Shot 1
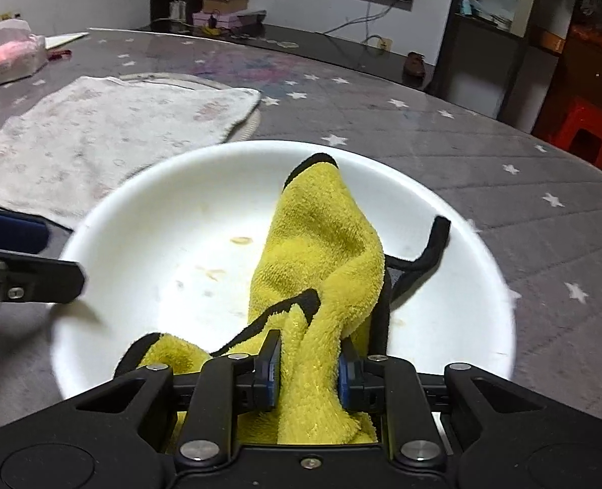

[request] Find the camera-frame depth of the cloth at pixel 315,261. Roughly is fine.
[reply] roughly 0.16 m
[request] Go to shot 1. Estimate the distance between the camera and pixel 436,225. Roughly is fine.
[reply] roughly 0.21 m
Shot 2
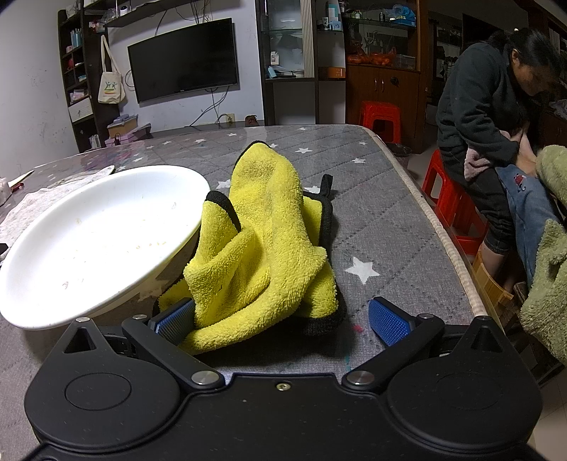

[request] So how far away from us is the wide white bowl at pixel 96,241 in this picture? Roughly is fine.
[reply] roughly 0.21 m
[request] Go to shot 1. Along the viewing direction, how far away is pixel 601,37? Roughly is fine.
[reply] roughly 1.36 m
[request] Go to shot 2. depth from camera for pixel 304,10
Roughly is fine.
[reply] roughly 1.29 m
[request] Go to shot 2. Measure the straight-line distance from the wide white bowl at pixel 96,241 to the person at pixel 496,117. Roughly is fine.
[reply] roughly 1.00 m
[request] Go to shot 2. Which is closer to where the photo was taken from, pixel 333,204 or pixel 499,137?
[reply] pixel 333,204
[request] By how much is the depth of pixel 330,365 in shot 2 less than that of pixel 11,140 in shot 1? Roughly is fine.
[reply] 0.19 m
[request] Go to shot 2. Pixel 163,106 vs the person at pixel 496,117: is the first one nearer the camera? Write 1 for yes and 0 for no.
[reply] 0
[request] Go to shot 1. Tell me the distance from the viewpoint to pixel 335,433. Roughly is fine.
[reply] roughly 0.09 m
